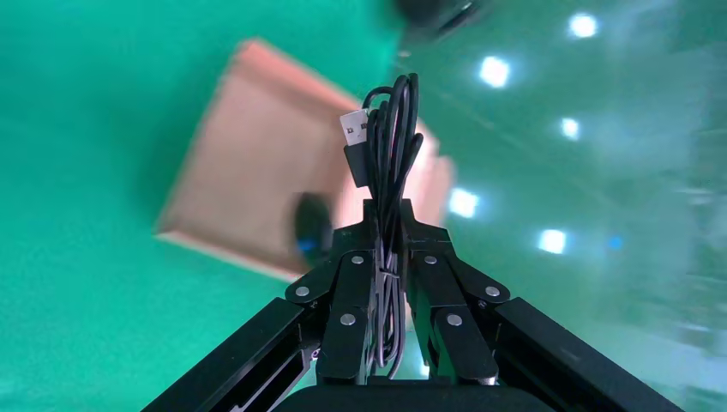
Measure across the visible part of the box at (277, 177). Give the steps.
Actual size: about 24.3 cm
Opposite edges: (240, 264), (321, 79)
Size in pixels = sqrt((321 - 240)^2 + (264 - 79)^2) = 202 px
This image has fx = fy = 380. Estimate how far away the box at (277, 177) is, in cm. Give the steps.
Depth = focal length * actual size / size in pixels = 380 * 24.3 / 202 = 45.7 cm
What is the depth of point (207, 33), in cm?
41.7
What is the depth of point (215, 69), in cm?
42.2
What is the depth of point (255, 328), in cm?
8.7
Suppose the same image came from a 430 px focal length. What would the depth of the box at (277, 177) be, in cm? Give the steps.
Depth = focal length * actual size / size in pixels = 430 * 24.3 / 202 = 51.7 cm
